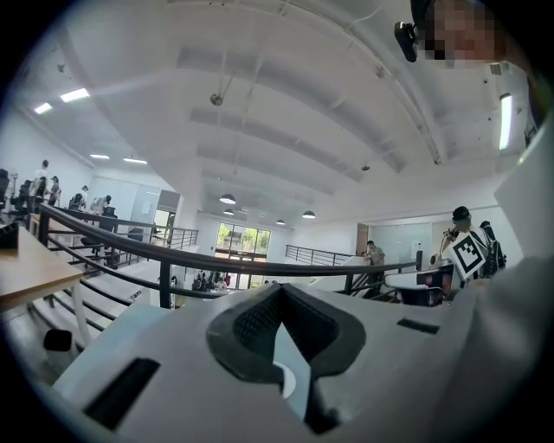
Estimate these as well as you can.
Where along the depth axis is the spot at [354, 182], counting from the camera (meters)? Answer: Its depth is about 4.660 meters.
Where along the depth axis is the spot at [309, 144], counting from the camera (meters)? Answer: Its depth is about 3.264 meters.
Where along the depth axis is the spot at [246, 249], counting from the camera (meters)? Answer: Its depth is about 7.443 meters.
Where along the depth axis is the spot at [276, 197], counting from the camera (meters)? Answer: Its depth is about 6.958 meters.
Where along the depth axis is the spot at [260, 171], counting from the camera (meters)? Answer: Its depth is about 4.566 meters.
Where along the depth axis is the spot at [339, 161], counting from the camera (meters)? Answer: Its depth is about 3.682 meters.
